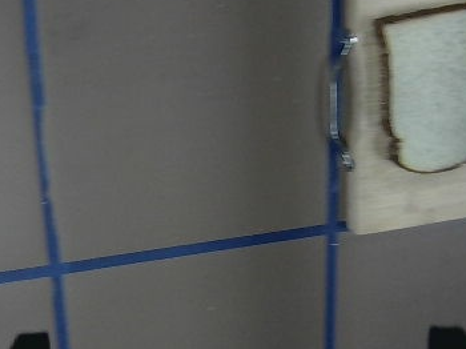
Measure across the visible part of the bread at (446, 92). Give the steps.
Real size ≈ 13.5 cm
Opposite edges: (439, 8), (454, 167)
Size in pixels = sqrt((454 - 439)^2 + (167 - 8)^2) = 160 px
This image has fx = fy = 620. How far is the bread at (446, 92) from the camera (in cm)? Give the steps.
Depth = focal length * real size / size in pixels = 620 * 13.5 / 160 = 52.3 cm
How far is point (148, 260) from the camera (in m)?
0.516
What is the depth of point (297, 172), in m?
0.522
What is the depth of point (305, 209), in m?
0.532
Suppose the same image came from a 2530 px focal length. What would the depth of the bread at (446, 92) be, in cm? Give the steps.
Depth = focal length * real size / size in pixels = 2530 * 13.5 / 160 = 213.5 cm
